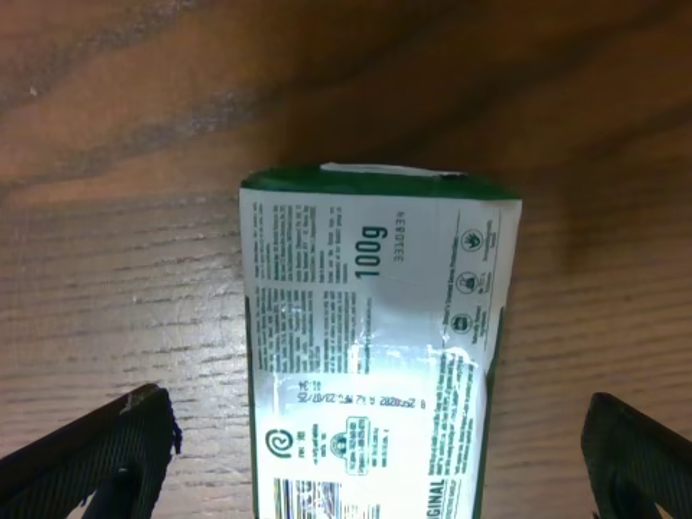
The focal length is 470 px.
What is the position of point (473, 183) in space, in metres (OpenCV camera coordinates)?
(0.028, -0.016, 0.100)

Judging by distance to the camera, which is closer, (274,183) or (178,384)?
(274,183)

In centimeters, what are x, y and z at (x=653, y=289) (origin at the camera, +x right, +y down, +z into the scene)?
(8.1, 0.8, 11.7)

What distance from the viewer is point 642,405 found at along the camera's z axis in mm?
127

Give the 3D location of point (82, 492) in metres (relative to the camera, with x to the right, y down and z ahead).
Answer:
(-0.037, 0.033, 0.069)

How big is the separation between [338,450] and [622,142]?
9.8 cm

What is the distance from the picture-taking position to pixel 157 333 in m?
0.133

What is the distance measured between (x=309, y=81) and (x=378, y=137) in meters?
0.021

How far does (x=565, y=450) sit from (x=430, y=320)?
0.076 meters

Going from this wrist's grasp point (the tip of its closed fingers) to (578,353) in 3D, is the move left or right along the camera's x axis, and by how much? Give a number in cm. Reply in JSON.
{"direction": "right", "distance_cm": 5.9}

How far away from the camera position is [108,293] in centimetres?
13.0

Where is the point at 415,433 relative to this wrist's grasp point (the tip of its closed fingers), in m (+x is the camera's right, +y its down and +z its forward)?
(0.010, 0.004, 0.008)

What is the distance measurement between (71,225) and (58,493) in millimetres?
80

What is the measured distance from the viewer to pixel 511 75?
4.17 inches

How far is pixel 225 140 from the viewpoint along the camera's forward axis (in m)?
0.116

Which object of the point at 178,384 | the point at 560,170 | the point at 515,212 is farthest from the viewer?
the point at 178,384

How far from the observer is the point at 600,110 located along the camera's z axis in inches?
4.18

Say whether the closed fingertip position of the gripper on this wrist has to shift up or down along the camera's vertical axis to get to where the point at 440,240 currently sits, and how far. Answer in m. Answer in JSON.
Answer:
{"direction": "up", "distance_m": 0.038}

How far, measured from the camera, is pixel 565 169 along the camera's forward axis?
111 mm

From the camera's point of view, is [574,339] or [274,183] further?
[574,339]

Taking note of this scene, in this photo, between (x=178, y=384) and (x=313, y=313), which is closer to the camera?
(x=313, y=313)

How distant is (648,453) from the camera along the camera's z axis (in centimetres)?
7.1

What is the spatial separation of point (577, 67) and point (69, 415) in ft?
0.550

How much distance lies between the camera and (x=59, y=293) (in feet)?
0.431

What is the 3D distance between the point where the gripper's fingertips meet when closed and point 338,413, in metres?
0.010

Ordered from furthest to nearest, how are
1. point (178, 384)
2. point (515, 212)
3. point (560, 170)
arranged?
point (178, 384) → point (560, 170) → point (515, 212)
